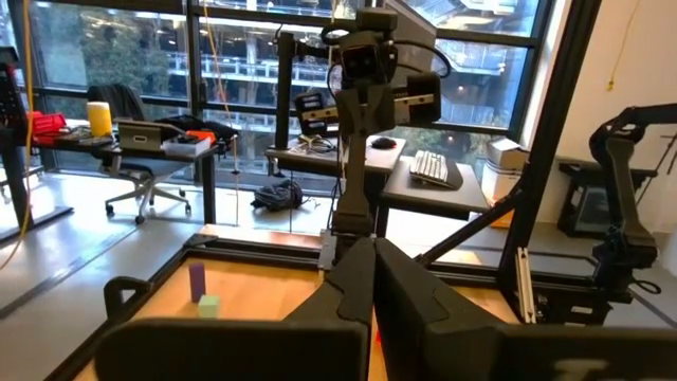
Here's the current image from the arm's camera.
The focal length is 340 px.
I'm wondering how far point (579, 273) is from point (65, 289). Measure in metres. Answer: 3.4
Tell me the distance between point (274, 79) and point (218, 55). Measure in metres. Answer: 0.6
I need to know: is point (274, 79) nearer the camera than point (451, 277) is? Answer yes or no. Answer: No.
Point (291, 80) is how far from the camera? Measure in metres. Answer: 1.2
